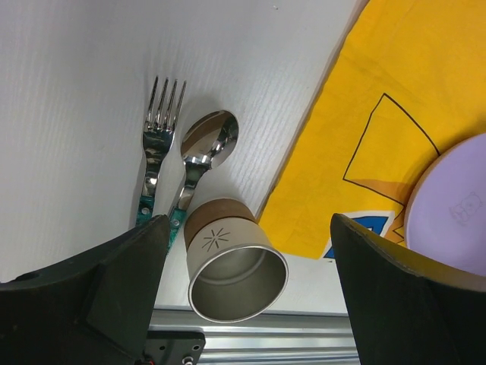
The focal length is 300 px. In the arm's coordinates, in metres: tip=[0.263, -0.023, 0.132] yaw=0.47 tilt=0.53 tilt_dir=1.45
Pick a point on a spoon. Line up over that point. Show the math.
Spoon: at (209, 141)
Where the gripper would land: (210, 156)
Error right in the image ≈ 0.000 m
Error up in the image ≈ 0.013 m
Image right, in the arm's axes = (cos(yaw), sin(yaw)) = (cos(0.47), sin(0.47)) = (0.892, 0.453)
Image up, in the arm's axes = (-sin(yaw), cos(yaw)) = (-0.453, 0.892)
Move = error right * image right + error up * image up = 0.000 * (0.892, 0.453) + 0.013 * (-0.453, 0.892) = (-0.006, 0.012) m
Goal = tip + move = (0.263, -0.023) + (-0.006, 0.012) = (0.257, -0.011) m
Length of the move = sqrt((-0.006)^2 + 0.012^2) = 0.013 m
Lined up already (within 0.02 m)? 0.013 < 0.02, so yes
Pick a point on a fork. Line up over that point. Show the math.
Fork: at (157, 137)
Where the gripper would land: (210, 156)
Error right in the image ≈ -0.038 m
Error up in the image ≈ 0.015 m
Image right, in the arm's axes = (cos(yaw), sin(yaw)) = (cos(0.47), sin(0.47)) = (0.892, 0.453)
Image up, in the arm's axes = (-sin(yaw), cos(yaw)) = (-0.453, 0.892)
Move = error right * image right + error up * image up = -0.038 * (0.892, 0.453) + 0.015 * (-0.453, 0.892) = (-0.041, -0.004) m
Goal = tip + move = (0.263, -0.023) + (-0.041, -0.004) = (0.222, -0.027) m
Length of the move = sqrt((-0.041)^2 + (-0.004)^2) = 0.041 m
Lined up already (within 0.02 m)? 0.041 >= 0.02, so no
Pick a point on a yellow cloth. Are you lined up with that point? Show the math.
Yellow cloth: at (402, 96)
Where the gripper would land: (210, 156)
Error right in the image ≈ 0.190 m
Error up in the image ≈ 0.034 m
Image right, in the arm's axes = (cos(yaw), sin(yaw)) = (cos(0.47), sin(0.47)) = (0.892, 0.453)
Image up, in the arm's axes = (-sin(yaw), cos(yaw)) = (-0.453, 0.892)
Move = error right * image right + error up * image up = 0.190 * (0.892, 0.453) + 0.034 * (-0.453, 0.892) = (0.154, 0.116) m
Goal = tip + move = (0.263, -0.023) + (0.154, 0.116) = (0.417, 0.093) m
Length of the move = sqrt(0.154^2 + 0.116^2) = 0.193 m
Lined up (within 0.02 m)? 0.193 >= 0.02, so no
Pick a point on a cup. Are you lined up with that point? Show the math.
Cup: at (238, 274)
Where the gripper would land: (210, 156)
Error right in the image ≈ 0.017 m
Error up in the image ≈ -0.113 m
Image right, in the arm's axes = (cos(yaw), sin(yaw)) = (cos(0.47), sin(0.47)) = (0.892, 0.453)
Image up, in the arm's axes = (-sin(yaw), cos(yaw)) = (-0.453, 0.892)
Move = error right * image right + error up * image up = 0.017 * (0.892, 0.453) + (-0.113) * (-0.453, 0.892) = (0.066, -0.093) m
Goal = tip + move = (0.263, -0.023) + (0.066, -0.093) = (0.329, -0.116) m
Length of the move = sqrt(0.066^2 + (-0.093)^2) = 0.114 m
Lined up (within 0.02 m)? 0.114 >= 0.02, so no
